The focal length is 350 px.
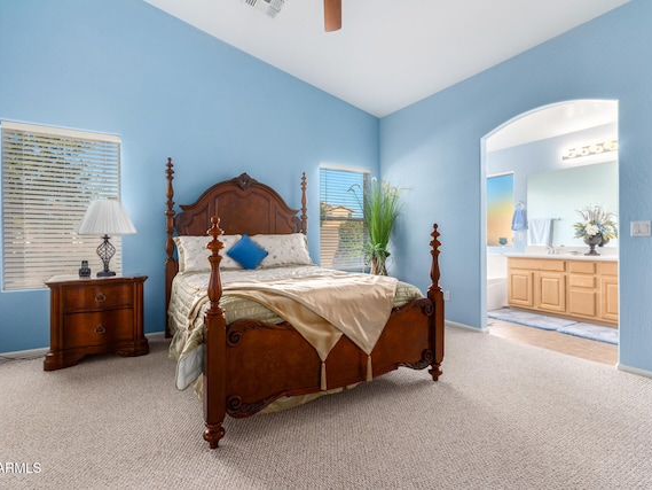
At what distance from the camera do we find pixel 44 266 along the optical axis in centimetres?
337

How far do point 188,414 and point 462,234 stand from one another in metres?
3.44

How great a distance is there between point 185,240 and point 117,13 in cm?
242

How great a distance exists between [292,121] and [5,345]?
3847mm

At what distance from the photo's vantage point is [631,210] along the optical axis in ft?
9.32

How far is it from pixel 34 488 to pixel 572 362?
3.79 metres

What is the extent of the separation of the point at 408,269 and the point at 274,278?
265 centimetres

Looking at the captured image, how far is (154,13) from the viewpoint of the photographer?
12.4 ft

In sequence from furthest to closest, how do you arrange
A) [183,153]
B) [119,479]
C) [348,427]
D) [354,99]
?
1. [354,99]
2. [183,153]
3. [348,427]
4. [119,479]

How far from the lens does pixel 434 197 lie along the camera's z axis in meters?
4.56

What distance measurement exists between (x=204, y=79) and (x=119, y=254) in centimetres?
219

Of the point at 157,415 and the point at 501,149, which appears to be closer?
the point at 157,415

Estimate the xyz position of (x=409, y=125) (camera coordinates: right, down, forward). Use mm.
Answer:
(1170, -1668, 4900)

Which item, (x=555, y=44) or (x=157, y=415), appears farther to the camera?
(x=555, y=44)

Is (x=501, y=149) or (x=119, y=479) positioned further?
(x=501, y=149)

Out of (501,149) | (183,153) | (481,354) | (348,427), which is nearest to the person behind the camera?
(348,427)

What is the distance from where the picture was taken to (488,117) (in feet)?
12.8

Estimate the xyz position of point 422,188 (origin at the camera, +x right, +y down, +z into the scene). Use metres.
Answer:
(1.30, -0.76, 4.73)

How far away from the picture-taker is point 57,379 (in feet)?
8.93

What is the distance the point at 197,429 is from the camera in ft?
6.59

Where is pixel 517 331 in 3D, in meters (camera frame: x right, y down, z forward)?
(2.29, 1.03, 4.19)

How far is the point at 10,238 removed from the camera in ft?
10.6

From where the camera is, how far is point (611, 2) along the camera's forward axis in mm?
2843
